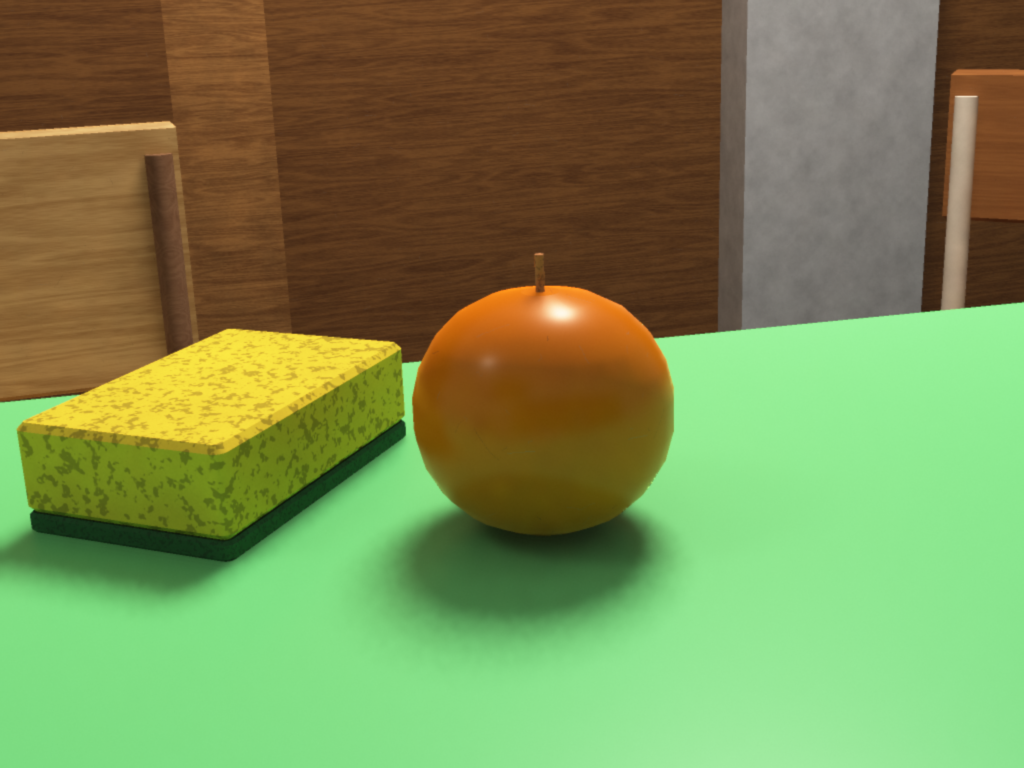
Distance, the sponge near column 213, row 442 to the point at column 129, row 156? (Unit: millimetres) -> 1069
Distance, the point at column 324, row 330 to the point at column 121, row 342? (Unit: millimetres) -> 1185
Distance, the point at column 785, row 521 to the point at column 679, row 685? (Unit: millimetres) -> 95
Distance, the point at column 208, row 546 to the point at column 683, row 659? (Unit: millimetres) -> 134
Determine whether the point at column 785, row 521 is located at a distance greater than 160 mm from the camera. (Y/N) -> Y
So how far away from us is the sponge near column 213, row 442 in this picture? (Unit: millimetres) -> 352
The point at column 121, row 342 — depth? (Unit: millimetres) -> 1395
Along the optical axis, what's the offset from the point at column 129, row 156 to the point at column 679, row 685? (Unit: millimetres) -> -1056
